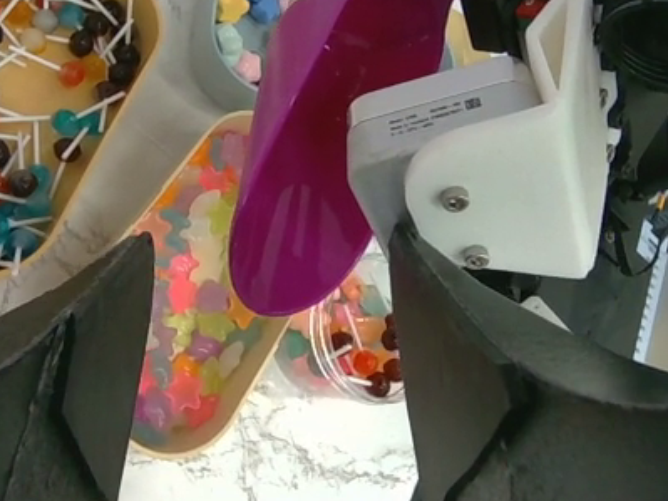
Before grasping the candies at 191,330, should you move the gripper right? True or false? false
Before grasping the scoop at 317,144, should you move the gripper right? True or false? true
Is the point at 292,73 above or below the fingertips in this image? above
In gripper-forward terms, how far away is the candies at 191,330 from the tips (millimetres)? 80
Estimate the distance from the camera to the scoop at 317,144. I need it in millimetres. 175
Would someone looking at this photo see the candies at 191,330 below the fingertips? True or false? true
